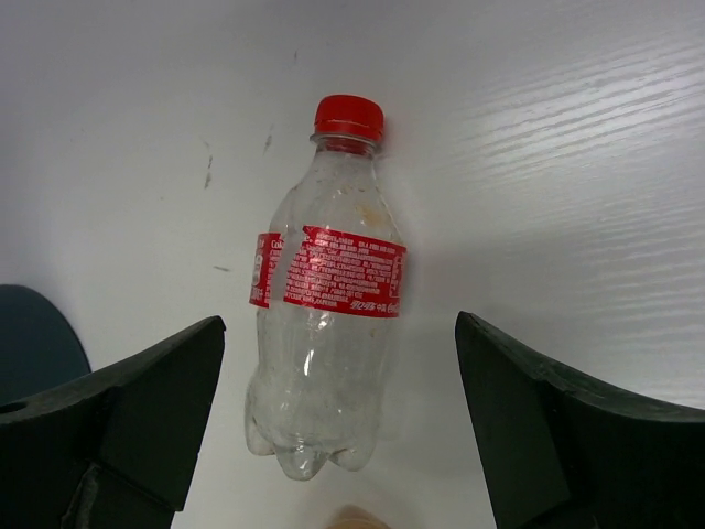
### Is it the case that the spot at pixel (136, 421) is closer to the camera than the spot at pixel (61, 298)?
Yes

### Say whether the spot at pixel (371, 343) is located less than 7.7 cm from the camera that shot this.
No

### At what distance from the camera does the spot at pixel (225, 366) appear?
26.1 cm

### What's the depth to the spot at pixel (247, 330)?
25.1 cm

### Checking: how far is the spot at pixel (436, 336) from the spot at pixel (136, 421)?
14.7 cm

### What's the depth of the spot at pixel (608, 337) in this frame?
18.1 cm

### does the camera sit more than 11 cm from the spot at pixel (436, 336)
Yes

